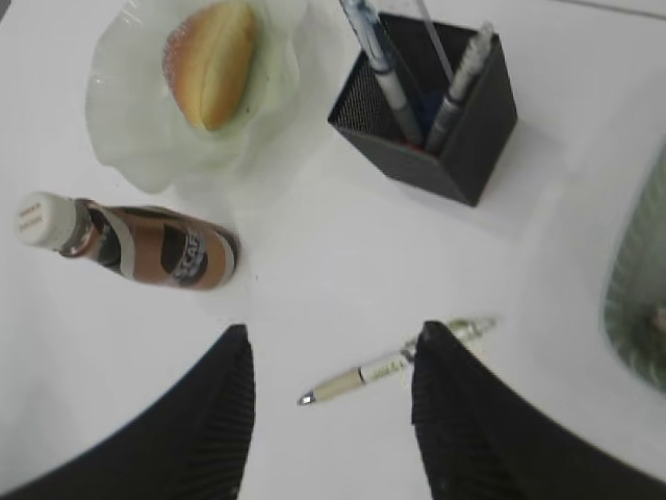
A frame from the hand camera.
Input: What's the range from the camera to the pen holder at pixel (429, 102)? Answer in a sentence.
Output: The image puts the pen holder at pixel (429, 102) at a depth of 0.367 m.
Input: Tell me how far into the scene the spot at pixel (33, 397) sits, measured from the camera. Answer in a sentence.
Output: The camera sees the spot at pixel (33, 397) at a depth of 0.492 m.
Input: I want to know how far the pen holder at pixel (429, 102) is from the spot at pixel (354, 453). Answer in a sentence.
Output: Taking depth into account, the pen holder at pixel (429, 102) and the spot at pixel (354, 453) are 0.250 m apart.
